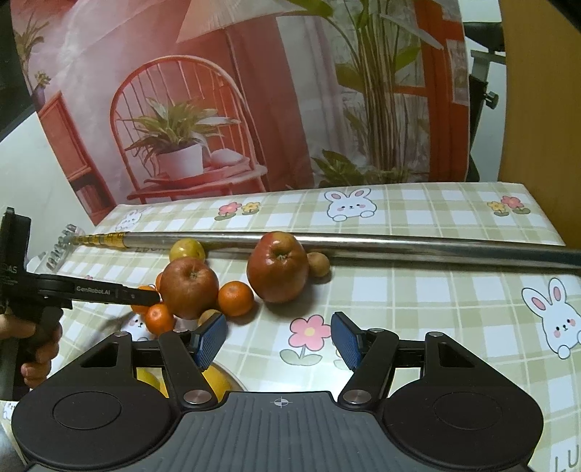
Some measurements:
* **the large red apple @ [277, 268] est. width:** 61 millimetres
* **farther target (the yellow fruit @ [184, 248], the large red apple @ [277, 268]):** the yellow fruit
